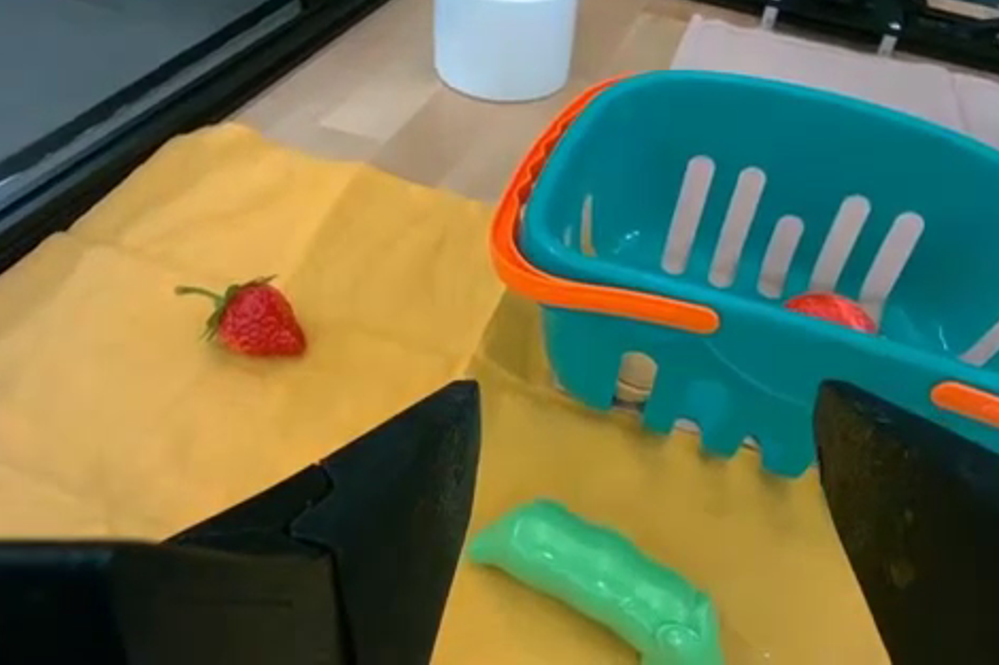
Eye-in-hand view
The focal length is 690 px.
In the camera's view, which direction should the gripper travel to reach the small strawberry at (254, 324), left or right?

Left.

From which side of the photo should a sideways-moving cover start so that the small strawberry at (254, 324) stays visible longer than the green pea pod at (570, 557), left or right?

Right.

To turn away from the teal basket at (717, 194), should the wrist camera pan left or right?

Left.

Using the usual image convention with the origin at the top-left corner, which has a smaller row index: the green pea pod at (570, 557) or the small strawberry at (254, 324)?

The small strawberry.

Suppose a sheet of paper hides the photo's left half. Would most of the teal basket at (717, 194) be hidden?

No.

